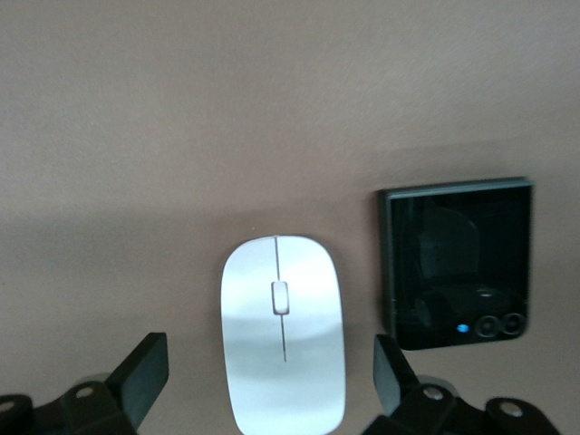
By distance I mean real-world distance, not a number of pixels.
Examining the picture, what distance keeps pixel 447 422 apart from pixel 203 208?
0.134 meters

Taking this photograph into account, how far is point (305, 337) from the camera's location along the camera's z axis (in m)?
0.162

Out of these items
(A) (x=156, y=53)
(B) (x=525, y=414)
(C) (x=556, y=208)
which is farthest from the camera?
(C) (x=556, y=208)

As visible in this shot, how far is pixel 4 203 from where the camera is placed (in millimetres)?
171

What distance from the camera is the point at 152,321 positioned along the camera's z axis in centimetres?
18.3

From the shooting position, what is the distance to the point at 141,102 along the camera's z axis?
6.58 inches

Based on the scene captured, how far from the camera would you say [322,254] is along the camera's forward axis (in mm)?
164

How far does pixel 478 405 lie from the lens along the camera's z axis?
19.9 cm

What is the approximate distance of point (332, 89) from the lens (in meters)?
0.171

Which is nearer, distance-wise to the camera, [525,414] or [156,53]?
[525,414]

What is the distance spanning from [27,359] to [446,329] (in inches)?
8.60

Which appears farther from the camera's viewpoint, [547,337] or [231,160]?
[547,337]

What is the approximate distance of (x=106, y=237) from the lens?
6.93 inches

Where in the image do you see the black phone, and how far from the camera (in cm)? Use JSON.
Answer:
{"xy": [455, 261], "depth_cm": 17.2}

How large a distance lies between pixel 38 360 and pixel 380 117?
217 millimetres

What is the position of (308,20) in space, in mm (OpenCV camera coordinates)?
(7, -95, 165)

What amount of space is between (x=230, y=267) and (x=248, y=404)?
67mm

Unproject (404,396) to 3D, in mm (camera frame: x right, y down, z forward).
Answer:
(36, 57, 113)

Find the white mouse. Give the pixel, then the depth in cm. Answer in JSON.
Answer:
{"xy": [282, 330], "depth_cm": 16.2}
